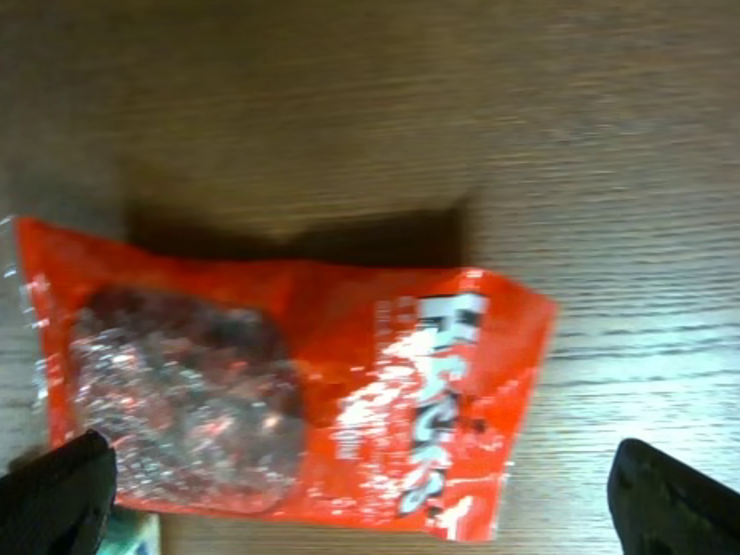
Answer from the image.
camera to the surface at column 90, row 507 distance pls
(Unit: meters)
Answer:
0.087 meters
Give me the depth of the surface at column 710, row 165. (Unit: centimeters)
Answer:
15.7 centimeters
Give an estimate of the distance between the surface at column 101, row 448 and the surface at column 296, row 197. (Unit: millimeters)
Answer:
100 millimeters
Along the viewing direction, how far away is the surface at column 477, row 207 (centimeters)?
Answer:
16.6 centimeters
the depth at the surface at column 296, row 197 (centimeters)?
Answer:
16.9 centimeters
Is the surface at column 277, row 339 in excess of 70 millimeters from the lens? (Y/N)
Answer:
Y
